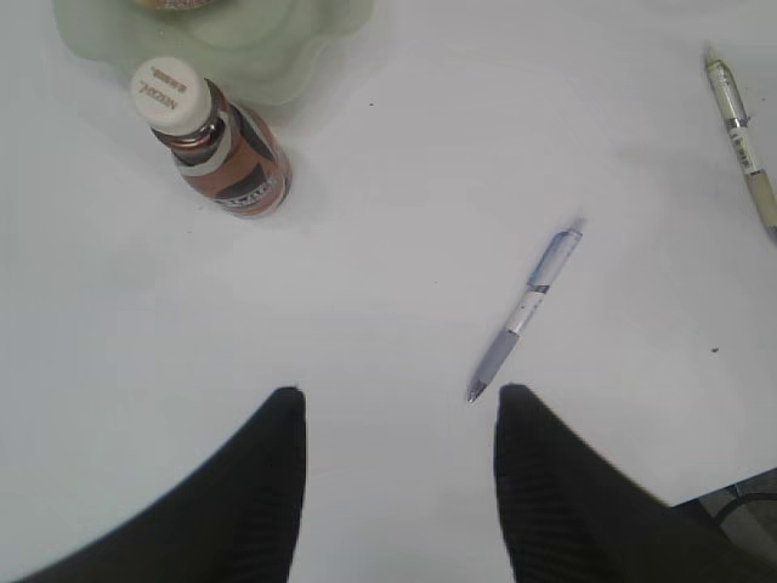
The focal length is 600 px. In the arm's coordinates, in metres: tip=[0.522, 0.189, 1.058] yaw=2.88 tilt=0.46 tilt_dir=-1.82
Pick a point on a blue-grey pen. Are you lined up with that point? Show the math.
Blue-grey pen: pixel (528, 310)
Spot straight below the gripper: (397, 356)
Offset right in the picture ≈ 0.089 m
Offset up in the picture ≈ 0.033 m
Picture right, in the arm's axes = (cos(yaw), sin(yaw)) = (cos(2.88), sin(2.88)) = (-0.966, 0.259)
Picture up, in the arm's axes = (-sin(yaw), cos(yaw)) = (-0.259, -0.966)
Move = offset right × picture right + offset up × picture up = 0.089 × (-0.966, 0.259) + 0.033 × (-0.259, -0.966) = (-0.095, -0.009) m
Goal = tip + move = (0.522, 0.189) + (-0.095, -0.009) = (0.427, 0.180) m
Distance to move = √((-0.095)² + (-0.009)²) = 0.095 m
Lined up (within 0.02 m)? 0.095 ≥ 0.02, so no
